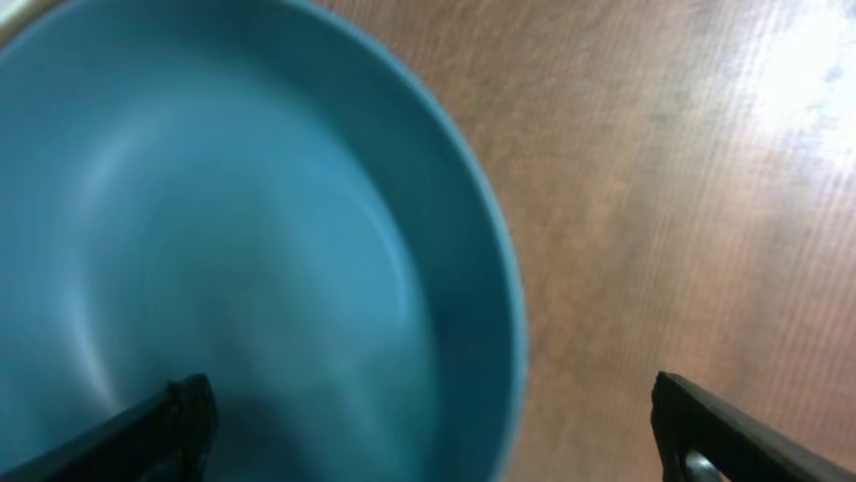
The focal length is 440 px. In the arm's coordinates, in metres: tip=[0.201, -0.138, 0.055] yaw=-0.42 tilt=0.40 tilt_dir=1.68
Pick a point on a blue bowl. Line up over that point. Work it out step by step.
Blue bowl: pixel (254, 236)
Going straight down, the gripper lands at: (460, 324)
Gap right in the image ≈ -0.083 m
Gap up in the image ≈ 0.029 m
Image right, in the arm's axes = (cos(yaw), sin(yaw)) = (cos(-0.42), sin(-0.42)) = (0.913, -0.408)
Image up, in the arm's axes = (-sin(yaw), cos(yaw)) = (0.408, 0.913)
Move = gap right · image right + gap up · image up = -0.083 · (0.913, -0.408) + 0.029 · (0.408, 0.913) = (-0.064, 0.060) m
New position = tip + move = (0.201, -0.138) + (-0.064, 0.060) = (0.137, -0.078) m
Length of the move = √((-0.064)² + 0.060²) = 0.088 m
Lined up before the move (within 0.02 m)? 0.088 ≥ 0.02, so no
